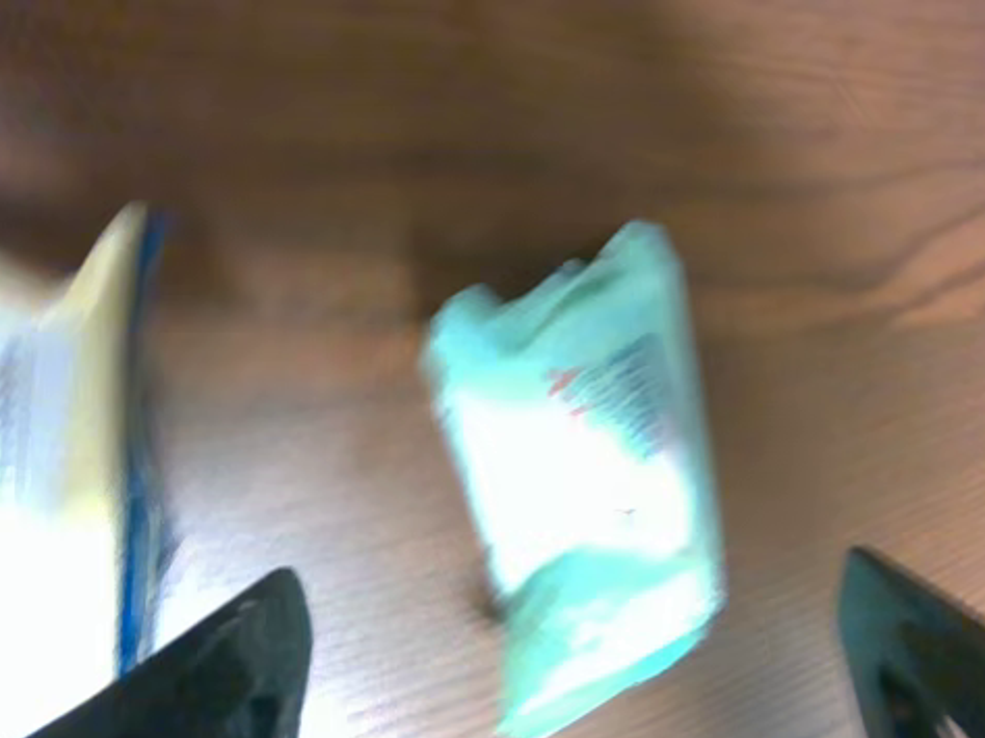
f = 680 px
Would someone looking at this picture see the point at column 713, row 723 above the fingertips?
No.

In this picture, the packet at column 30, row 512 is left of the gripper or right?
For the packet at column 30, row 512, it's left.

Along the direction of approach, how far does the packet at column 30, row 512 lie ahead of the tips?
1.1 cm more.

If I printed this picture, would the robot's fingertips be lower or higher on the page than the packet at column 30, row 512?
The robot's fingertips are lower in the picture.

